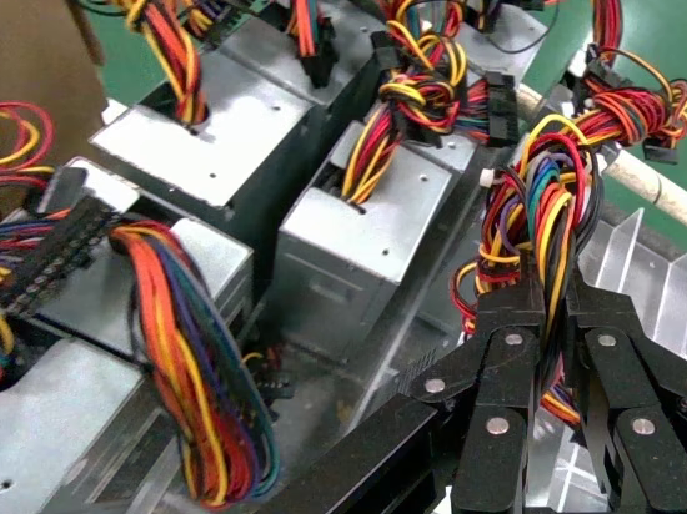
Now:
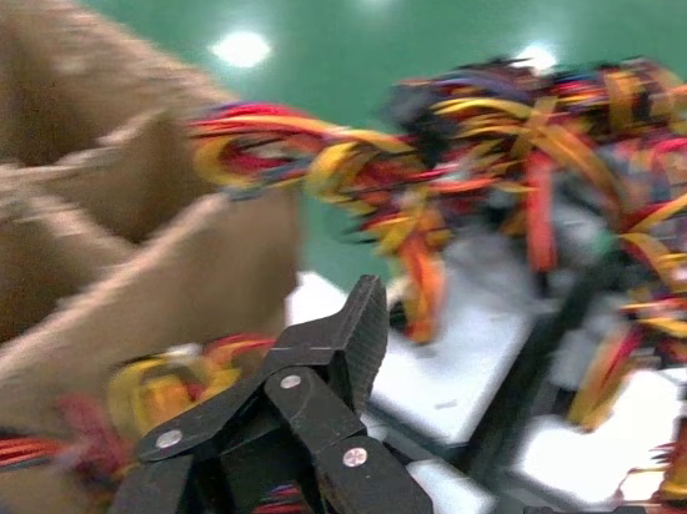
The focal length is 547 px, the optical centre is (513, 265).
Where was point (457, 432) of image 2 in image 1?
[226, 199]
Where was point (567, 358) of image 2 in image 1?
[340, 143]
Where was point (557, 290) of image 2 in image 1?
[337, 86]
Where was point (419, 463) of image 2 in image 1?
[184, 221]
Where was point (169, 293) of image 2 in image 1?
out of view
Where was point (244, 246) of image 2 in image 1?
[9, 43]
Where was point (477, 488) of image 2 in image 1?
[247, 247]
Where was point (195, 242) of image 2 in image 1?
out of view
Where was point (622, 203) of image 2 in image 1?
out of view
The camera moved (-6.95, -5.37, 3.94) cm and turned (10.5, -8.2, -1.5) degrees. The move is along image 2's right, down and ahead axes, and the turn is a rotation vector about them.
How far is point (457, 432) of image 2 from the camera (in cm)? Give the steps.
Same point in image 1: (226, 199)
Lens distortion: small
Corrected for the turn = (226, 199) rotated by (-10.5, 8.2, 1.5) degrees = (321, 295)
Shift in y = 295 - 432 = -137 px
Pixels from centre = 295 - 265 = 30 px
Depth = (focal length · move down - pixels from centre · move ahead) / shift = (547 · (-5.37) - 30 · 3.94) / (-137) = (-2937.39 - 118.2) / (-137) = -3055.59 / (-137) = 22.3 cm
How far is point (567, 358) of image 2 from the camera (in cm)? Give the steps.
Same point in image 1: (340, 143)
Lens distortion: small
Corrected for the turn = (340, 143) rotated by (-10.5, 8.2, 1.5) degrees = (428, 244)
Shift in x = 428 - 567 = -139 px
Pixels from centre = 428 - 513 = -85 px
Depth = (focal length · move right - pixels from centre · move ahead) / shift = (547 · (-6.95) - (-85) · 3.94) / (-139) = (-3801.65 - (-334.9)) / (-139) = -3466.75 / (-139) = 24.9 cm
